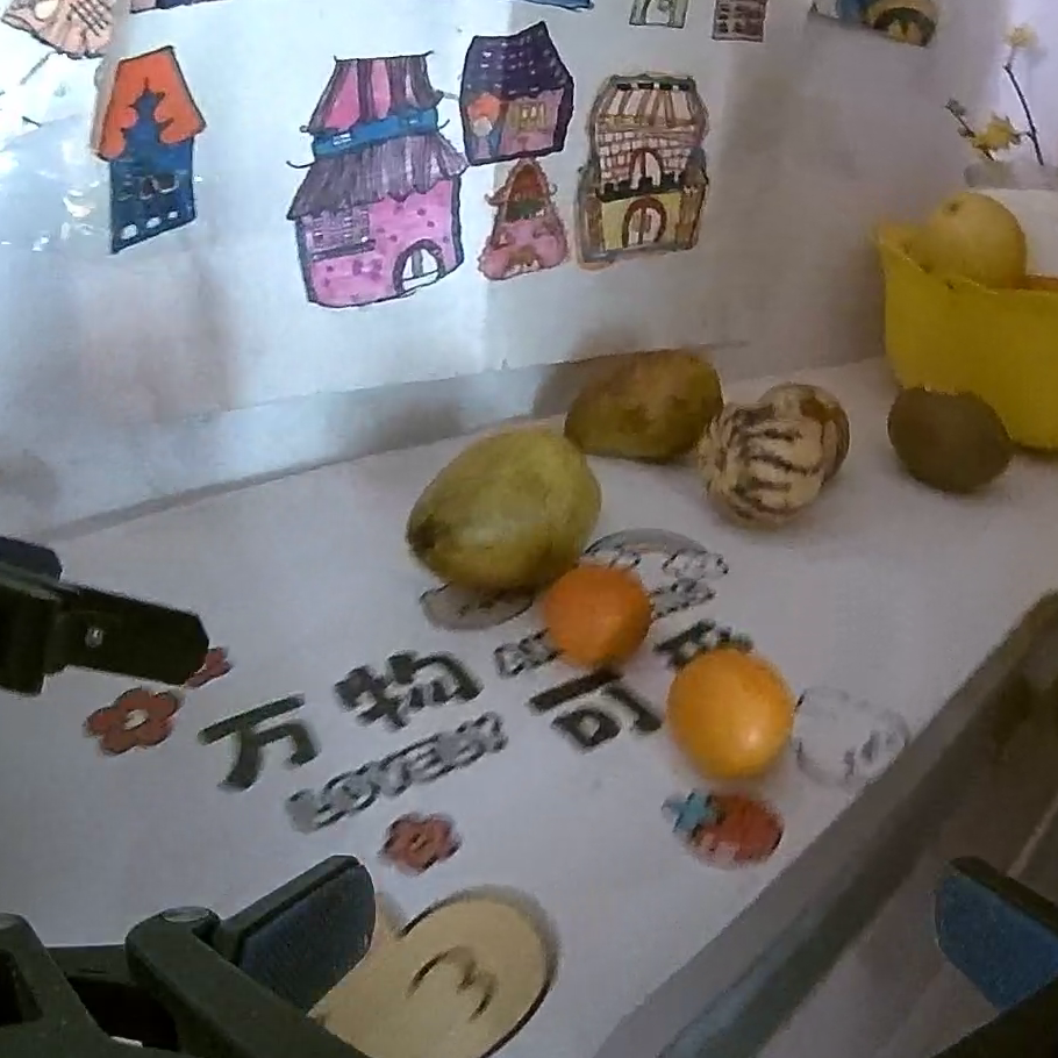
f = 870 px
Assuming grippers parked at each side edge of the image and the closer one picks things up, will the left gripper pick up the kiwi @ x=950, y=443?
no

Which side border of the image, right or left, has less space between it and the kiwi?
right

